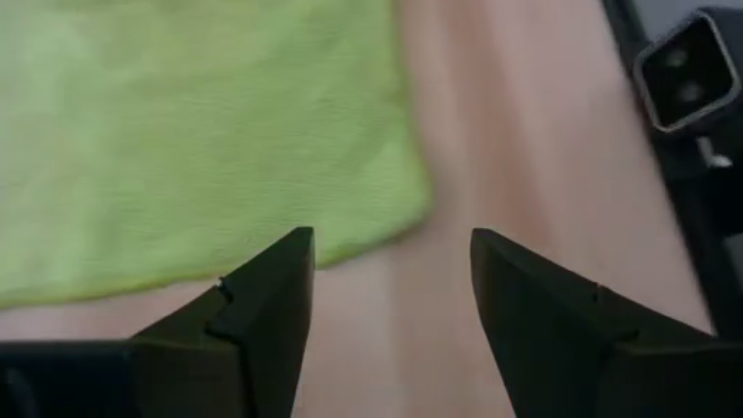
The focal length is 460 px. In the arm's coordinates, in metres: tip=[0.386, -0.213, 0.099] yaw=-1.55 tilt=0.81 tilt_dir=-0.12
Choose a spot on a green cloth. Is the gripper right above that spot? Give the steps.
Green cloth: at (153, 112)
Where the gripper would land: (346, 305)
Error right in the image ≈ -0.088 m
Error up in the image ≈ 0.082 m
Image right, in the arm's axes = (cos(yaw), sin(yaw)) = (cos(-1.55), sin(-1.55)) = (0.021, -1.000)
Image up, in the arm's axes = (-sin(yaw), cos(yaw)) = (1.000, 0.021)
Move = error right × image right + error up × image up = -0.088 × (0.021, -1.000) + 0.082 × (1.000, 0.021) = (0.080, 0.090) m
Goal = tip + move = (0.386, -0.213) + (0.080, 0.090) = (0.466, -0.123) m
Length of the move = √(0.080² + 0.090²) = 0.120 m
Lined up (within 0.02 m)? 0.120 ≥ 0.02, so no
